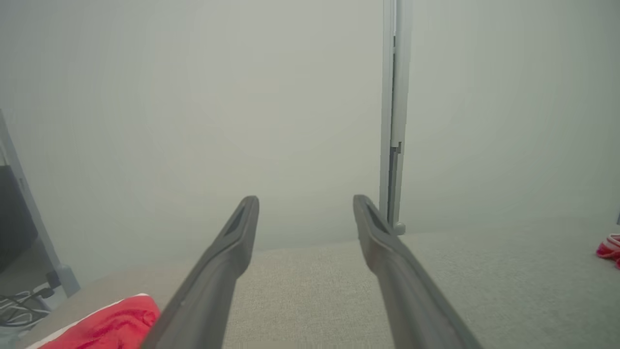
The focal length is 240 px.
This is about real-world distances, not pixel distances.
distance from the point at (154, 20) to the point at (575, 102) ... 1.215 m.
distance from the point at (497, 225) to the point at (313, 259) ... 0.378 m.
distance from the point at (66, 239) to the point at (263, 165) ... 0.593 m.
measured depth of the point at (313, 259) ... 0.405 m.
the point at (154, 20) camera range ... 0.540 m.
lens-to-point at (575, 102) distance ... 0.707 m.
